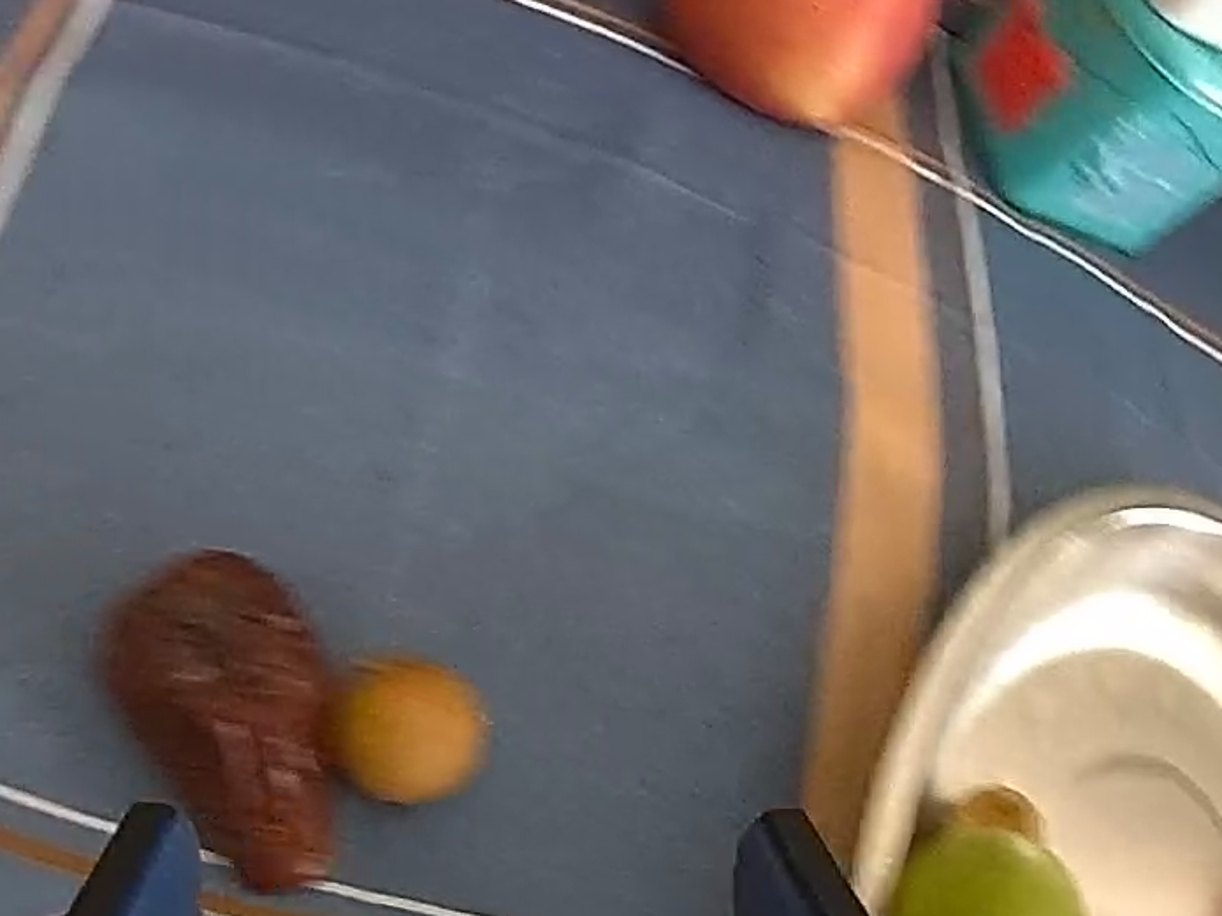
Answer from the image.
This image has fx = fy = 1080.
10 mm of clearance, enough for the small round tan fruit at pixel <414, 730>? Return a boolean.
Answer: False
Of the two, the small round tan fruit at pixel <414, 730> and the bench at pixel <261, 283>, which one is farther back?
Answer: The bench is further away.
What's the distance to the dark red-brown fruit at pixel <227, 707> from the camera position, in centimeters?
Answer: 16.1 cm.
